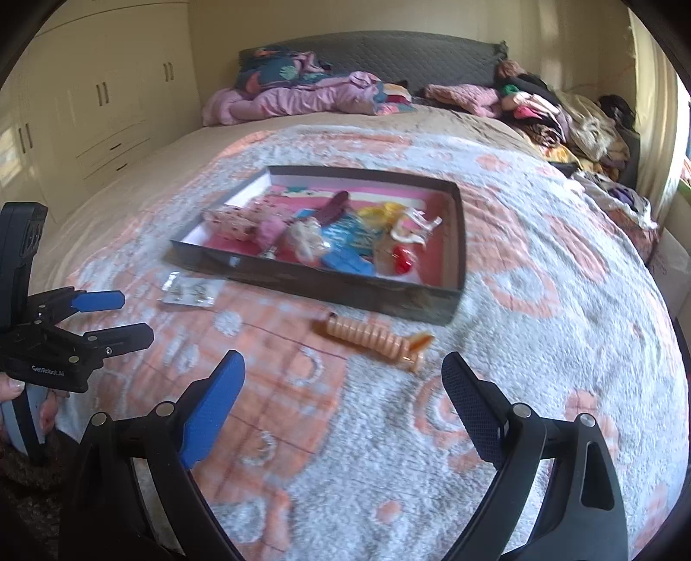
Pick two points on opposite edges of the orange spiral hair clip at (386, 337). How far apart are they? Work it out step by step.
True size ≈ 7.4 cm
Edges: (330, 314), (423, 353)
Size in the image = √((423 - 330)² + (353 - 314)²) = 101 px
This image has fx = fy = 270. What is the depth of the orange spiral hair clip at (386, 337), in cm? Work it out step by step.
Distance = focal length × true size / size in the image = 270 × 7.4 / 101 = 19.8 cm
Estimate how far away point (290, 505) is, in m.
0.116
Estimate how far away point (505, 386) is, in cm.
15.6
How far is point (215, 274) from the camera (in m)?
0.257
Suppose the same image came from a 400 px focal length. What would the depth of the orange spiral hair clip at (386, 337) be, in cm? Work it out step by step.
Distance = focal length × true size / size in the image = 400 × 7.4 / 101 = 29.3 cm
